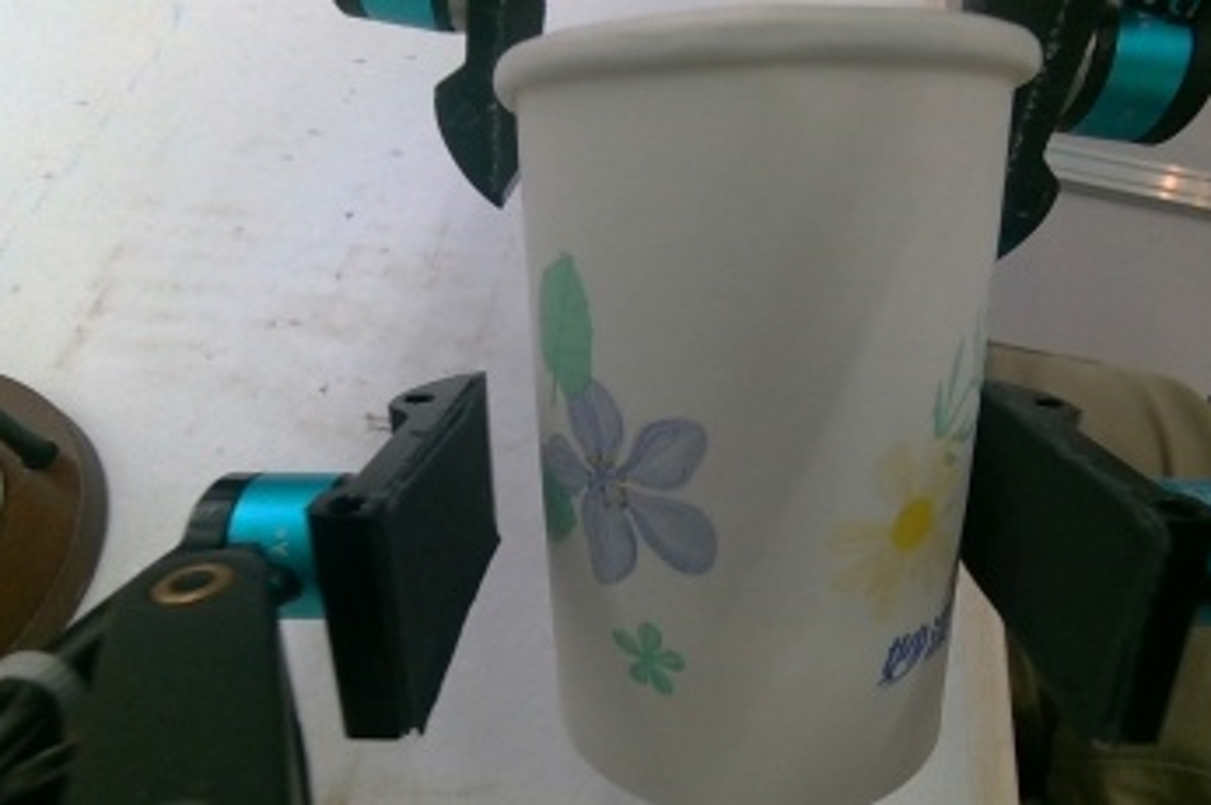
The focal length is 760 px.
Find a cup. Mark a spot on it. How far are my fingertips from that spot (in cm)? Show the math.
Where the fingertips would meet: pixel (722, 432), depth ≈ 11.2 cm
Cup: pixel (764, 141), depth ≈ 5.5 cm
Ahead = object depth − fingertip depth = 5.5 − 11.2 = -5.7 cm
Right of the fingertips ≈ -0.2 cm
Down from the fingertips ≈ -2.2 cm
Straight-line distance = √(ahead² + right² + down²) = √((-5.7)² + (-0.2)² + (-2.2)²) = 6.1 cm
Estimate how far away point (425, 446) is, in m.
0.083
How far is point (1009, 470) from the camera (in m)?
0.082
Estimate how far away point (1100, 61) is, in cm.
8.8
